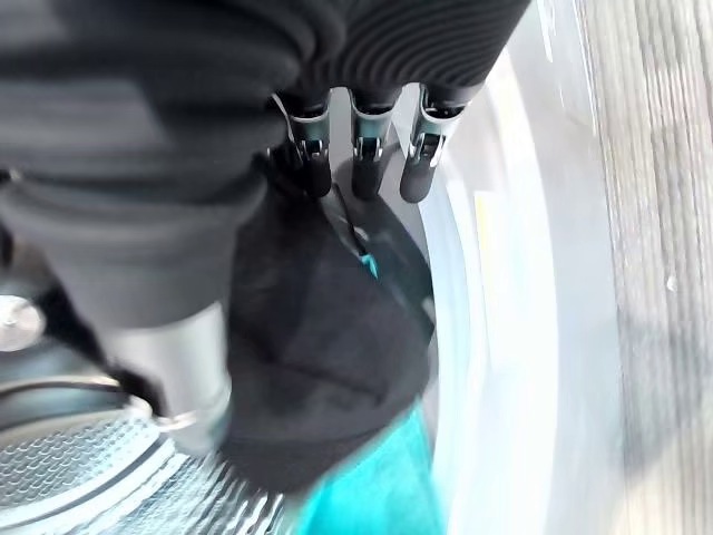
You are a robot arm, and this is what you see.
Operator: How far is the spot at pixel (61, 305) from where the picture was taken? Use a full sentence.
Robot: The spot at pixel (61, 305) is at a depth of 0.121 meters.
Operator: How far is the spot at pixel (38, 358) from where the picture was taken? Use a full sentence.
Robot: The spot at pixel (38, 358) is at a depth of 0.127 meters.
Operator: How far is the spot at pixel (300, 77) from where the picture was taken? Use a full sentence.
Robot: The spot at pixel (300, 77) is at a depth of 0.070 meters.
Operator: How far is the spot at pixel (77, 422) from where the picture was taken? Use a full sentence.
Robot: The spot at pixel (77, 422) is at a depth of 0.132 meters.
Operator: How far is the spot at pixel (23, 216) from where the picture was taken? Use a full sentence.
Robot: The spot at pixel (23, 216) is at a depth of 0.049 meters.
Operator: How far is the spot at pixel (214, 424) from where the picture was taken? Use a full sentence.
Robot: The spot at pixel (214, 424) is at a depth of 0.101 meters.
